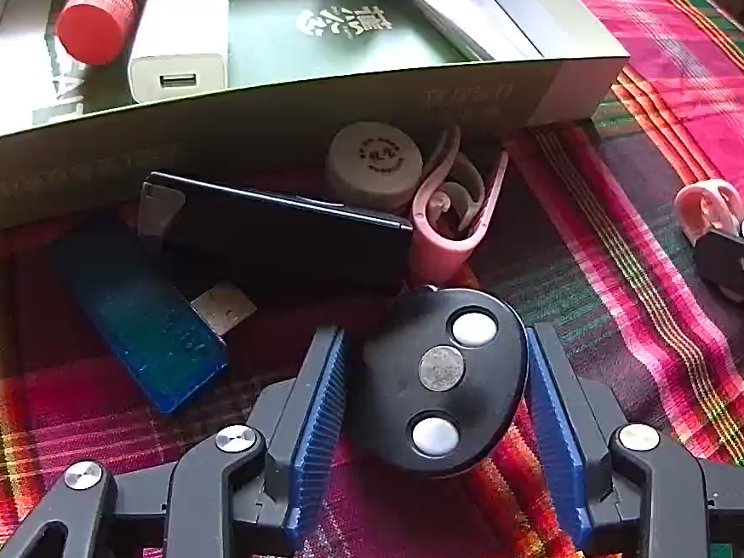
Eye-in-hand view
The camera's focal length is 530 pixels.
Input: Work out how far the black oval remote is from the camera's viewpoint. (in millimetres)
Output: 108 mm.
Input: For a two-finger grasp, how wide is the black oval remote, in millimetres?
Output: 36 mm.
